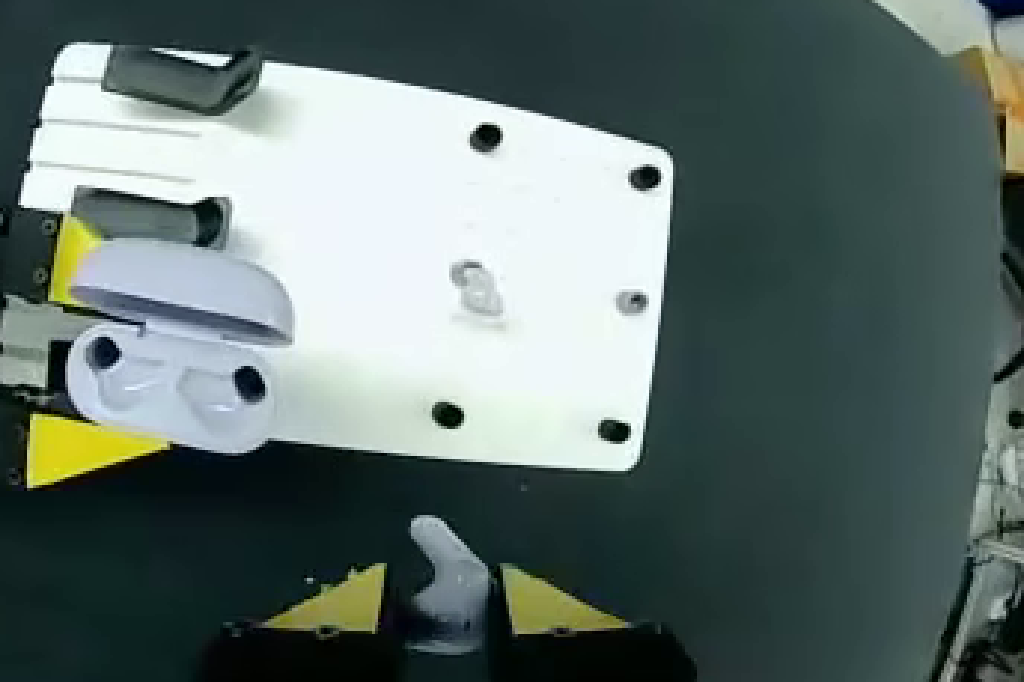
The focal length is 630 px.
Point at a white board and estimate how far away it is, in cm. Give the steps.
Pixel: (358, 183)
Edge pixels: (317, 442), (365, 78)
Size in the image = √((365 - 317)² + (442 - 78)²) = 367 px
True size ≈ 15.8 cm
Distance from the camera = focal length × true size / size in the image = 630 × 15.8 / 367 = 27.1 cm
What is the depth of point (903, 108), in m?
0.35
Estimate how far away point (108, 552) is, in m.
0.24
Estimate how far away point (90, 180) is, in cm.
23.1
